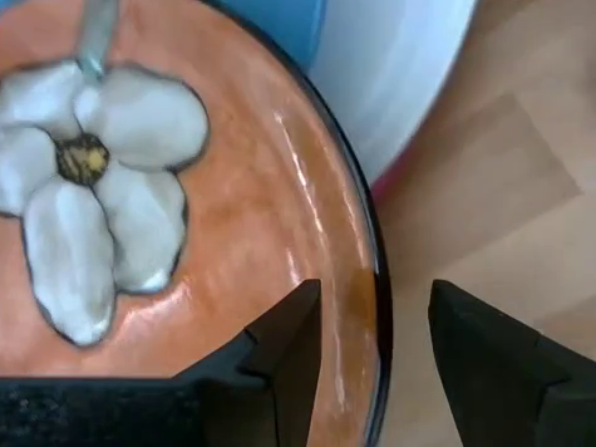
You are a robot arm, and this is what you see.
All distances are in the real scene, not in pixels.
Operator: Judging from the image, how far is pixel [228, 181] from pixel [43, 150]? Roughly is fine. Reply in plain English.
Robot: Approximately 68 millimeters.
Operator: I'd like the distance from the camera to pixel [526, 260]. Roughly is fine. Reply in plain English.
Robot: I'd say 131 millimeters.
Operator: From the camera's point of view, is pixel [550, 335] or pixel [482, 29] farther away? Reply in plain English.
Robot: That would be pixel [482, 29].
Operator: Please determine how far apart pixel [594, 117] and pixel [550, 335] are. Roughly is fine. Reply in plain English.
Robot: I'd say 74 millimeters.
